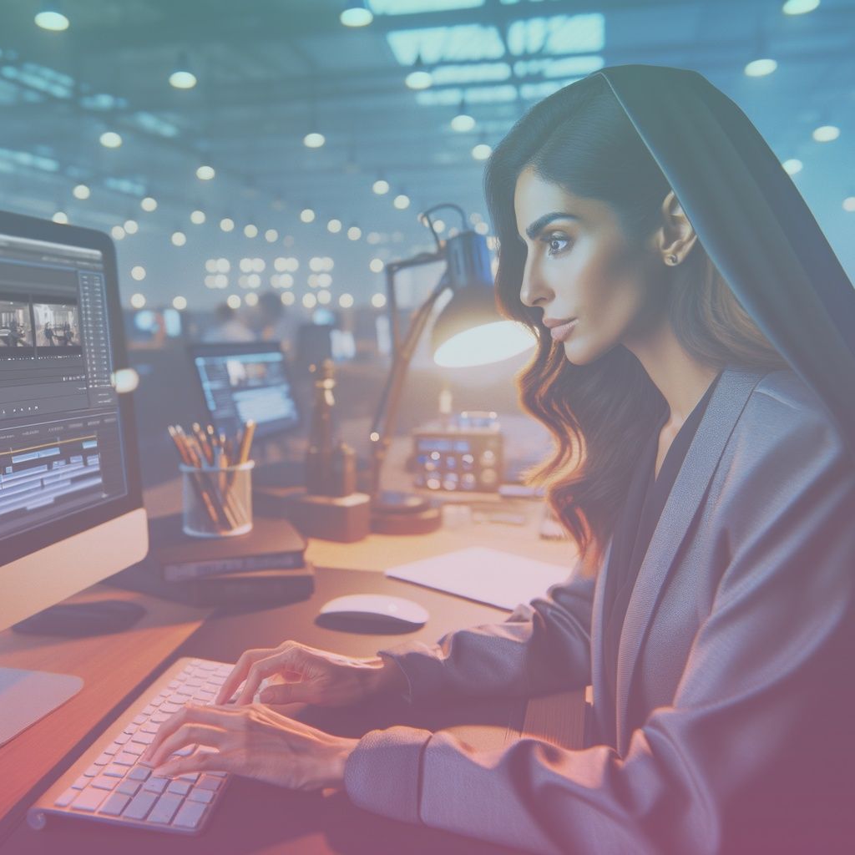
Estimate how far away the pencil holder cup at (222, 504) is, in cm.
141.2
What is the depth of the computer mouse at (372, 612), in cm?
114.8
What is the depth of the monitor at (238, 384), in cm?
213.1
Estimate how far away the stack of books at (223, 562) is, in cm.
125.3
